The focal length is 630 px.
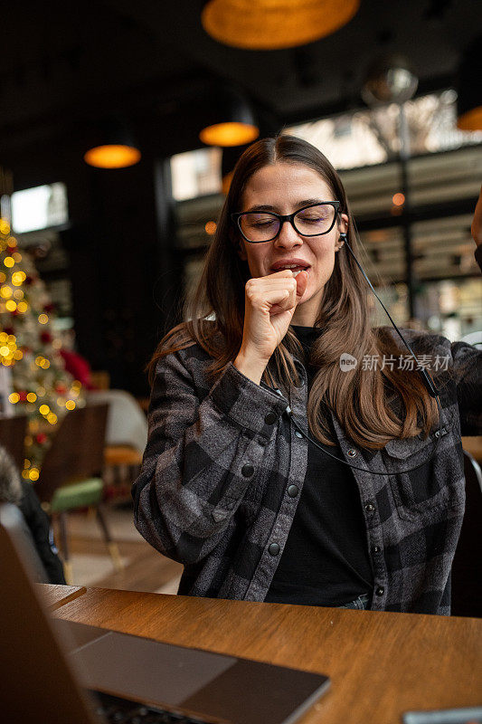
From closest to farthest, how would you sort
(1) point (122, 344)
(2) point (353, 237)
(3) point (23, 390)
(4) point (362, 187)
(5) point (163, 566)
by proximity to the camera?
1. (2) point (353, 237)
2. (5) point (163, 566)
3. (3) point (23, 390)
4. (4) point (362, 187)
5. (1) point (122, 344)

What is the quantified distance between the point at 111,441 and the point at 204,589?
15.0ft

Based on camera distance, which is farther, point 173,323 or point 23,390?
point 23,390

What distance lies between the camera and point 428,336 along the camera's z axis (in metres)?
1.19

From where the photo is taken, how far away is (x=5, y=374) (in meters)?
3.58

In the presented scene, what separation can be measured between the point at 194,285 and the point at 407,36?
5.21m

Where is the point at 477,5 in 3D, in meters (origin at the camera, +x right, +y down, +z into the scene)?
(1.87, -2.80, 4.95)

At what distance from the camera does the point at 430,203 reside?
6477 mm

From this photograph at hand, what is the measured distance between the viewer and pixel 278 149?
1177 mm

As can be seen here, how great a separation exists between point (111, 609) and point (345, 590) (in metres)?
0.43

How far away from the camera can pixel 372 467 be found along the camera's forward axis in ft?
3.60

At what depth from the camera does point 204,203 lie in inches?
309

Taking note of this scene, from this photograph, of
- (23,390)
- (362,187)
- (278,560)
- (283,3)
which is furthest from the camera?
(362,187)

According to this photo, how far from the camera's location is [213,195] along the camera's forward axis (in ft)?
25.3

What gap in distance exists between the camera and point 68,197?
8.80 metres

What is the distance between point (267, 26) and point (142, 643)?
3056mm

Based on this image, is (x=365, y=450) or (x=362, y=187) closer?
(x=365, y=450)

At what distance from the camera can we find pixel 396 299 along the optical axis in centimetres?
141

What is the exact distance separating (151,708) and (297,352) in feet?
2.49

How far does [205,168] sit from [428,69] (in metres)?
2.81

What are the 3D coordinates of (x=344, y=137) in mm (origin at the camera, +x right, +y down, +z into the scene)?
(1122, -2447, 6832)

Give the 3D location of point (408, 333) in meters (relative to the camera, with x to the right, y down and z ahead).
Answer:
(0.32, -0.06, 1.22)

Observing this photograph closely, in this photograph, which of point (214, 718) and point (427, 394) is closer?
point (214, 718)
